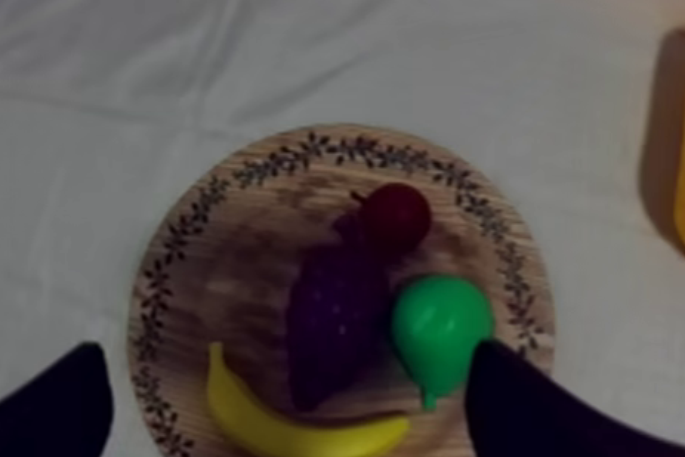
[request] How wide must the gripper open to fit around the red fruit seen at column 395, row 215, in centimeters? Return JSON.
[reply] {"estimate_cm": 4.8}
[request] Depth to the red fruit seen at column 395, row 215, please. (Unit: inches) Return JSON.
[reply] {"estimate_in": 14.5}
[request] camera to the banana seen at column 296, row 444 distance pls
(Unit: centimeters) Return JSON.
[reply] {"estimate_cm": 35.3}
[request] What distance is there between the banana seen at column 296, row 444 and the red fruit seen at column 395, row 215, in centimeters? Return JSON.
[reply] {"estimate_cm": 16.1}
